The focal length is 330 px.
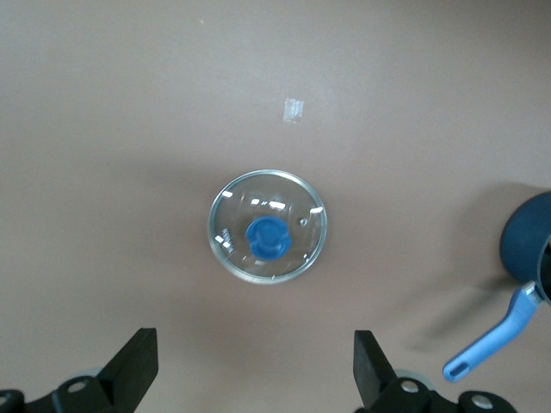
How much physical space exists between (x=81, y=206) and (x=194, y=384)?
338mm

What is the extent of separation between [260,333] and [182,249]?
0.185m

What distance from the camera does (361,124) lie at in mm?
460

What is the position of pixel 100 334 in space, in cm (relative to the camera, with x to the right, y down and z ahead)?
(-28.3, 19.7, 52.6)

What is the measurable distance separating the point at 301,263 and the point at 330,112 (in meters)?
0.224

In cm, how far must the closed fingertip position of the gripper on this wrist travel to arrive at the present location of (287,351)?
41.9

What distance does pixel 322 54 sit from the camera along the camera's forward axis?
1.431ft

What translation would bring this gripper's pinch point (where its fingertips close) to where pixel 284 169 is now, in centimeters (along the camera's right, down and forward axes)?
(1.9, -11.9, 30.7)

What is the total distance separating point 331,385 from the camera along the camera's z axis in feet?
1.857

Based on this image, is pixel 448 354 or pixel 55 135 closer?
pixel 55 135

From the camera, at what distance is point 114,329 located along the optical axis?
1.719ft

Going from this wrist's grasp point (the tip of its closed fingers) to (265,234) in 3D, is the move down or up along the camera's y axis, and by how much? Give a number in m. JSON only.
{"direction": "up", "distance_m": 0.030}

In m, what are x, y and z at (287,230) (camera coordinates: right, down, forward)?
(0.013, 0.027, 0.447)

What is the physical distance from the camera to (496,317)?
0.545 m

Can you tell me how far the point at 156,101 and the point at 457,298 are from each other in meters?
0.543

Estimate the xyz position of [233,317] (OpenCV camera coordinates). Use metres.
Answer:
(-0.070, 0.170, 0.527)

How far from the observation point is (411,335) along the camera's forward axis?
0.547 m

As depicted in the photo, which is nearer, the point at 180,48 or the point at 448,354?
the point at 180,48

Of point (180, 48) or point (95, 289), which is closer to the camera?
point (180, 48)

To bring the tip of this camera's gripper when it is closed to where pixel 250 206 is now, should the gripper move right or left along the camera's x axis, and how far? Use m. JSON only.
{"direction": "left", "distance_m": 0.029}

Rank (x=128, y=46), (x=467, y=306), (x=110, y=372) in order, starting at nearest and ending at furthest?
1. (x=110, y=372)
2. (x=128, y=46)
3. (x=467, y=306)

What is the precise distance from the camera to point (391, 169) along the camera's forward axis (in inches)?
18.78

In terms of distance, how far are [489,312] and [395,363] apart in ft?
0.574

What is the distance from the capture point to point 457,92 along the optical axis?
454mm

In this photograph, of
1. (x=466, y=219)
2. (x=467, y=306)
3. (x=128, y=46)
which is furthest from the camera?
(x=467, y=306)

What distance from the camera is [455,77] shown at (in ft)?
1.473

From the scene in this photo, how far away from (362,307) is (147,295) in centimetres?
33.7
